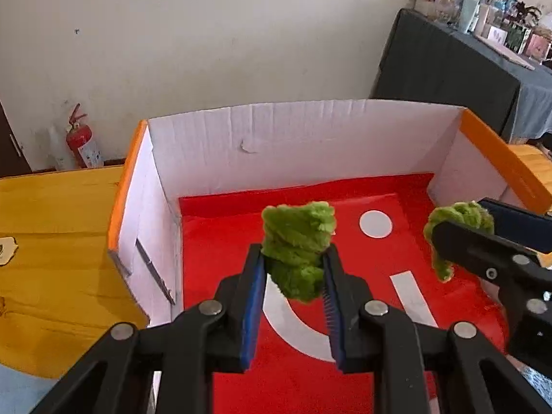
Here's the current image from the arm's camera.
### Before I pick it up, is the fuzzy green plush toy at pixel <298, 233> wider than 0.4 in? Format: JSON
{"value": true}

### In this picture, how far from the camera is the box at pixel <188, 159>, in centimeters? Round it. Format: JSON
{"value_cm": 22}

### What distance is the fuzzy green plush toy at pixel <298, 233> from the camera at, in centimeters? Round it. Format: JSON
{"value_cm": 10}

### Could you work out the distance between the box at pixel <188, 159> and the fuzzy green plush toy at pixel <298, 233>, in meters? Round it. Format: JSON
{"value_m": 0.15}

